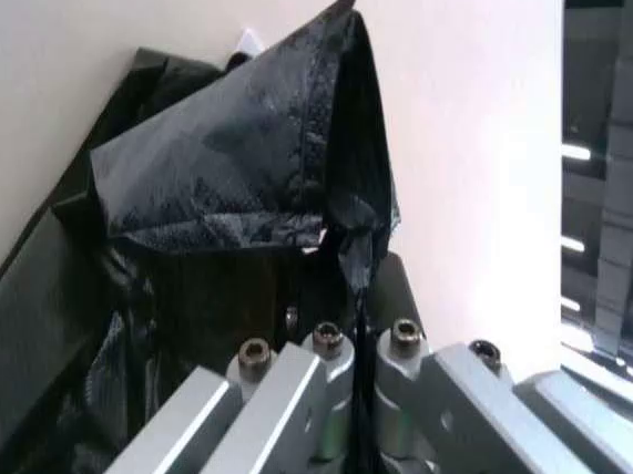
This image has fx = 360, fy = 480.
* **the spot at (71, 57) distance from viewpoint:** 44.2 centimetres
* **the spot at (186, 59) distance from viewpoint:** 53.0 centimetres
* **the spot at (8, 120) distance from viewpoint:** 41.2 centimetres
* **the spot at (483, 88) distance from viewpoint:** 81.3 centimetres
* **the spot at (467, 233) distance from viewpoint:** 94.9 centimetres
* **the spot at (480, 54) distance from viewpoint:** 77.3 centimetres
